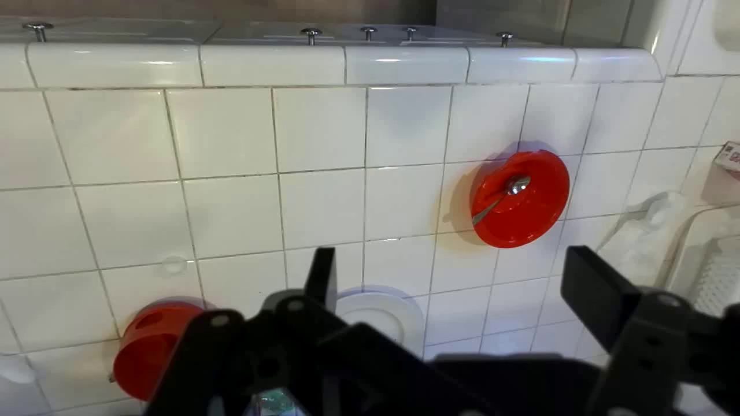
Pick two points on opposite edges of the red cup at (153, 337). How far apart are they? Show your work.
Physical size ≈ 12.2 cm
Opposite edges: (122, 389), (175, 302)
Apparent size = sqrt((175 - 122)^2 + (389 - 302)^2) = 102 px
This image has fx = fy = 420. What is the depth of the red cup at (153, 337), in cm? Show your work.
Depth = focal length * physical size / apparent size = 420 * 12.2 / 102 = 50.2 cm
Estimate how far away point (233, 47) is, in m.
0.46
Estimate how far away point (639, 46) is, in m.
0.58
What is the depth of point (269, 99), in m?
0.48
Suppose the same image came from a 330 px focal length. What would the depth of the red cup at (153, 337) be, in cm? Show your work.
Depth = focal length * physical size / apparent size = 330 * 12.2 / 102 = 39.5 cm
